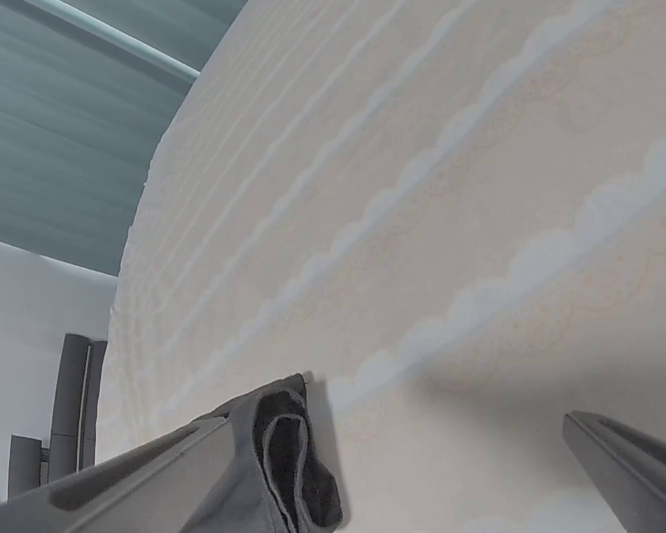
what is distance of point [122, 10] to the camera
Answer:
1130 mm from the camera.
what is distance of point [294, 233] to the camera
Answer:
246 mm from the camera.
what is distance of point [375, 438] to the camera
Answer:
147 mm from the camera.
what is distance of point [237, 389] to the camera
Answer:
255 mm from the camera.
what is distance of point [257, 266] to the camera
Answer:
278 mm from the camera.
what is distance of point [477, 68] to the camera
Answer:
152 mm from the camera.
